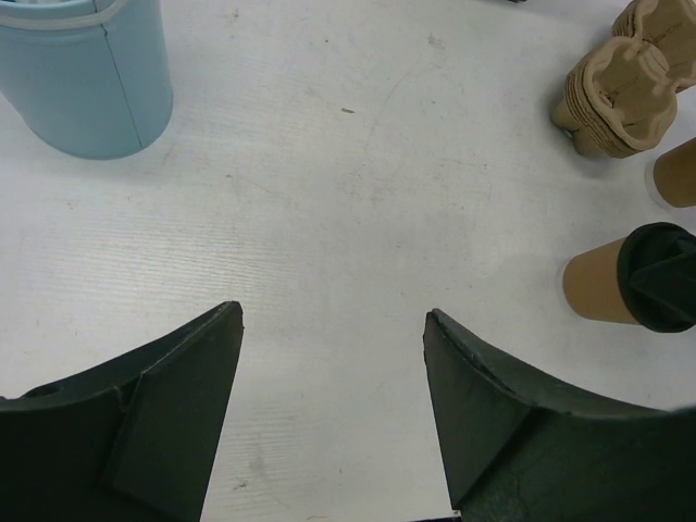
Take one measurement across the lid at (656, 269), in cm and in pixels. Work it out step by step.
Physical size ≈ 8.7 cm
Edge pixels: (656, 223), (656, 331)
Size in the image = 331 - 223 = 108 px
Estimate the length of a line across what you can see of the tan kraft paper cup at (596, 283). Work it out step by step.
Physical size ≈ 6.4 cm
Edge pixels: (591, 250), (603, 320)
Size in the image = √((603 - 591)² + (320 - 250)²) = 71 px
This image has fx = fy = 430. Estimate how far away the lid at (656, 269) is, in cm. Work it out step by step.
Depth = focal length × physical size / size in the image = 430 × 8.7 / 108 = 34.6 cm
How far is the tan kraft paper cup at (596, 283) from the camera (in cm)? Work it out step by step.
Depth = focal length × physical size / size in the image = 430 × 6.4 / 71 = 38.8 cm
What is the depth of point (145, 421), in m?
0.08
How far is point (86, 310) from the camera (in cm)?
29.6
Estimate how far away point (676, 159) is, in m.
0.46
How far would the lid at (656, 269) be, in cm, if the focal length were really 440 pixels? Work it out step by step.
Depth = focal length × physical size / size in the image = 440 × 8.7 / 108 = 35.4 cm
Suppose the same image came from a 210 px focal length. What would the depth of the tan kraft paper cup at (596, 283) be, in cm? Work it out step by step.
Depth = focal length × physical size / size in the image = 210 × 6.4 / 71 = 18.9 cm
